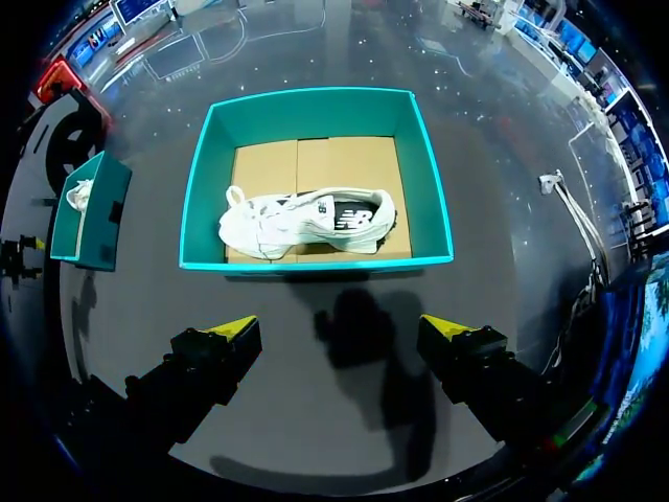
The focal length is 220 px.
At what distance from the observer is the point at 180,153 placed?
438 millimetres

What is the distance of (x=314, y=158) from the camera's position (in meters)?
0.430

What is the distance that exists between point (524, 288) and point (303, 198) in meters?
0.536

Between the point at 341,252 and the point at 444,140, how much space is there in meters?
0.375

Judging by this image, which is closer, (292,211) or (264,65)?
(292,211)

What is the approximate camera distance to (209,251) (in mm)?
326

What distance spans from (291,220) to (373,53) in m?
0.663

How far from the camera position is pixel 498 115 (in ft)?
1.655

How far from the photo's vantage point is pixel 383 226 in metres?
0.308

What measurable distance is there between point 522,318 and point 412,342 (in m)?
0.306

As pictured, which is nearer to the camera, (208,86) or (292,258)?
(292,258)

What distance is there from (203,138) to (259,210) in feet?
0.542

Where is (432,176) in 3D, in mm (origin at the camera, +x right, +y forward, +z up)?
(134, 292, 94)

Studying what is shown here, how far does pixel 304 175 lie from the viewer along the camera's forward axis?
1.386 feet

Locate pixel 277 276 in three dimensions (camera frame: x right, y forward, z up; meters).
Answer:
(-0.111, 0.385, -0.064)

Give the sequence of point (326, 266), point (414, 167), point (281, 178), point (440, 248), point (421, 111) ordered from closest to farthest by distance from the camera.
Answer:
1. point (326, 266)
2. point (440, 248)
3. point (414, 167)
4. point (281, 178)
5. point (421, 111)

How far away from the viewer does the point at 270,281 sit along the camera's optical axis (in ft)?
1.256

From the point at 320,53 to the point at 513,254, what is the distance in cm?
80.6

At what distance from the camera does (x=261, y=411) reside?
325mm

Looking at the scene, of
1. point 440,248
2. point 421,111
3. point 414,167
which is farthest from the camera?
point 421,111

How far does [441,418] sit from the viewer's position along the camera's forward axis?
1.063ft

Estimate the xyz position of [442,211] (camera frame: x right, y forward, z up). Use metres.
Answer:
(0.138, 0.272, 0.039)
